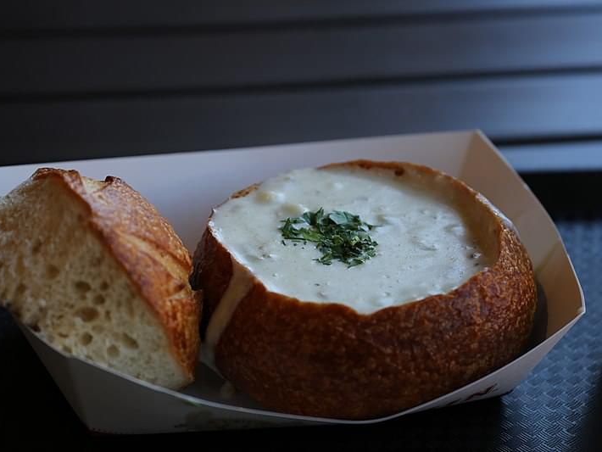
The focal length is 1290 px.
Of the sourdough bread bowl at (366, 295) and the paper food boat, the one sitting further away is the paper food boat.
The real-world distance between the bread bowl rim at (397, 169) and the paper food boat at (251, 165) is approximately 76 mm.
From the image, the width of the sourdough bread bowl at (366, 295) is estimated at 123 mm.
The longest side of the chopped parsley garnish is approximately 37 mm.
